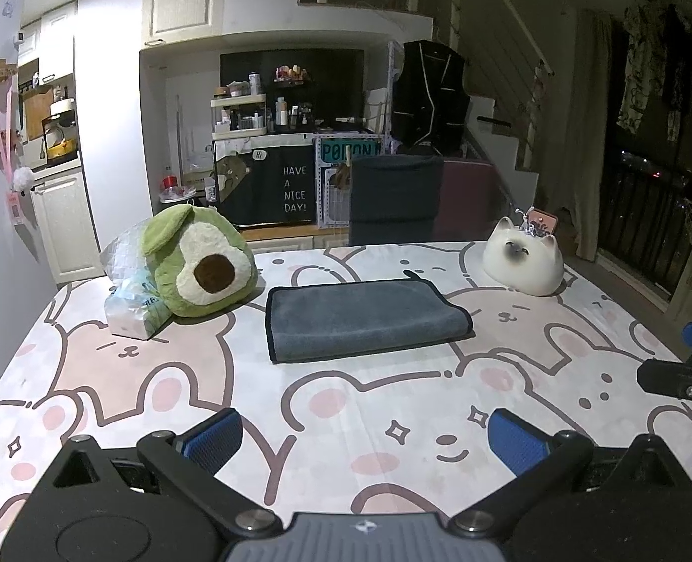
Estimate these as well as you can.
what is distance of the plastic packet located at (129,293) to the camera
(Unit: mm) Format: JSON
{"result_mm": 496}
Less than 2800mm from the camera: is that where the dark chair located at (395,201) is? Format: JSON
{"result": true}
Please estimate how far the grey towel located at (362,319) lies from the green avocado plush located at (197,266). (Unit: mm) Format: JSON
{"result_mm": 265}
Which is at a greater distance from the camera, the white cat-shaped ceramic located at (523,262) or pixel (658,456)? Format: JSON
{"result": "white cat-shaped ceramic located at (523,262)"}
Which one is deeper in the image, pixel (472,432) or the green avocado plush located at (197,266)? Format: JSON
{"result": "green avocado plush located at (197,266)"}
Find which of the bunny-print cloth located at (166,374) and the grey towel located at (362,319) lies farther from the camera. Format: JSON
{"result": "grey towel"}
